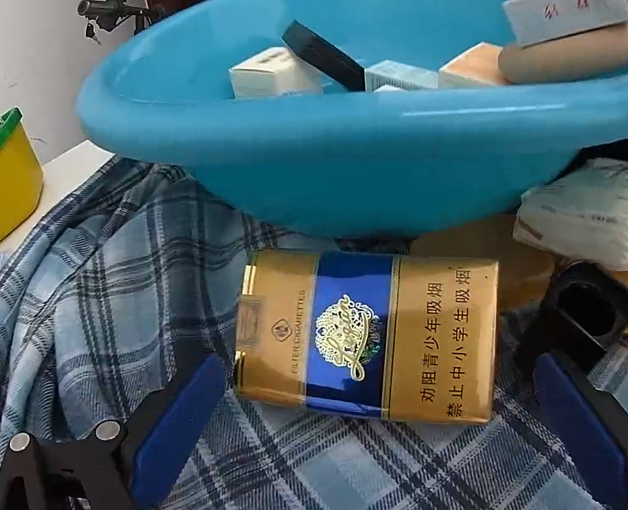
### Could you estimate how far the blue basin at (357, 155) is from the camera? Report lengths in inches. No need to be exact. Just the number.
3

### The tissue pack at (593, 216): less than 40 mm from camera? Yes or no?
no

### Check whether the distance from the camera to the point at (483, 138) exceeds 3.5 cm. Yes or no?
yes

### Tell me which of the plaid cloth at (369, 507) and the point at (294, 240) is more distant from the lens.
point at (294, 240)

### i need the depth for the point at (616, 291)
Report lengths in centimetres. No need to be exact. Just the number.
9

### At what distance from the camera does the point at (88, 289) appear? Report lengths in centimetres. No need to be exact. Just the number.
15

